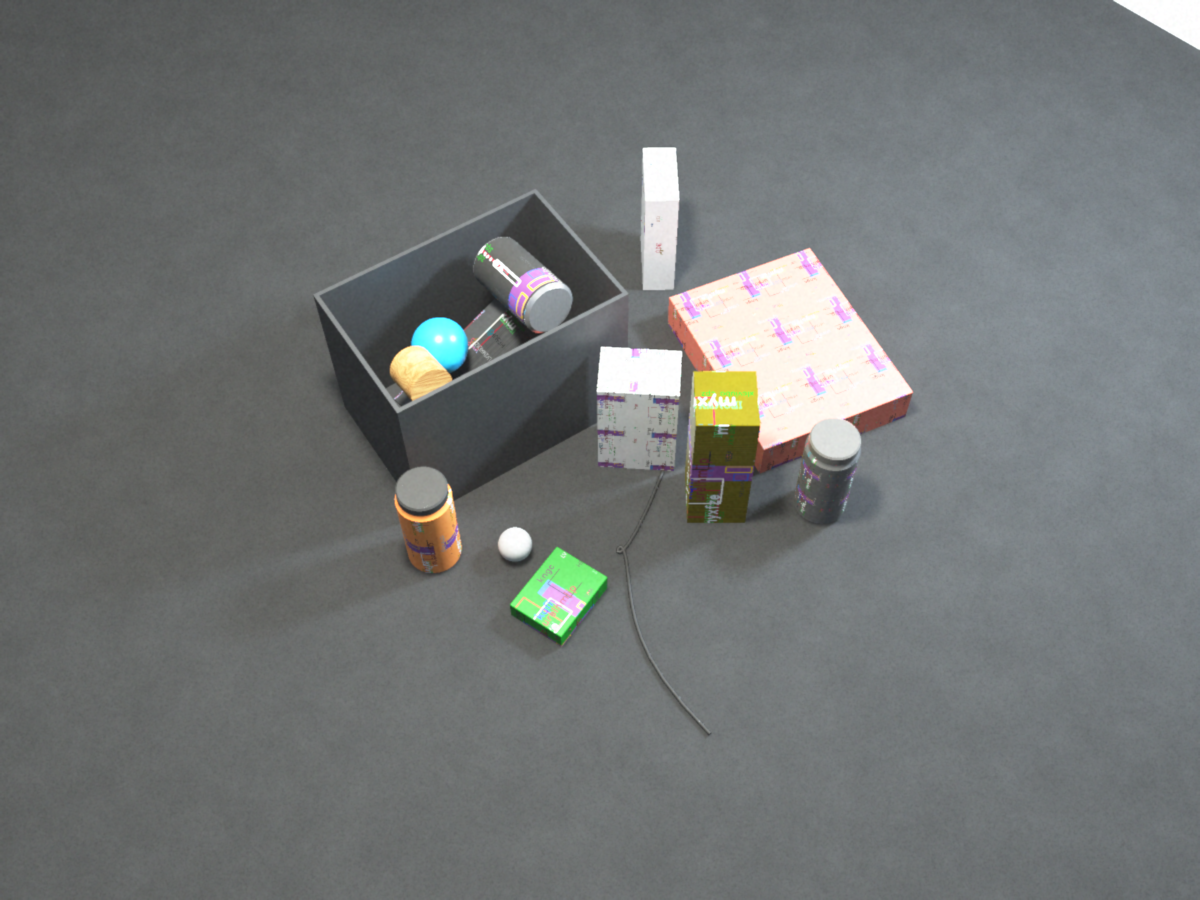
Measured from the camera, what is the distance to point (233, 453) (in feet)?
5.523

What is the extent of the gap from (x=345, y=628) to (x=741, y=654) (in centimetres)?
45.4

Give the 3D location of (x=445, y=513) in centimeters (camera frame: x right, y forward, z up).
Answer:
(-17.1, 149.3, -7.0)

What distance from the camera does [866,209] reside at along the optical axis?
75.09 inches

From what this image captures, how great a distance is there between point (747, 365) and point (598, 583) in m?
0.348

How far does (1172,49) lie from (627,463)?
1152mm

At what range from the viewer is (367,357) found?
166.8 cm

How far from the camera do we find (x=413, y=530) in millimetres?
1502

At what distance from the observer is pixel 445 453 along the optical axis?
1556mm

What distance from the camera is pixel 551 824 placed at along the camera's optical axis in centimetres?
141.8

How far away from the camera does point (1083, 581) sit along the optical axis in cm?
157.4

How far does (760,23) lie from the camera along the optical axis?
6.998 ft

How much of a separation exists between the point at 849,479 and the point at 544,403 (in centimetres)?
36.7

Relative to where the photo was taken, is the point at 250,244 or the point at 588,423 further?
the point at 250,244

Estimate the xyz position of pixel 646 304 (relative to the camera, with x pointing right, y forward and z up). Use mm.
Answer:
(63, 1813, 196)

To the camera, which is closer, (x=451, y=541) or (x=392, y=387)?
(x=451, y=541)
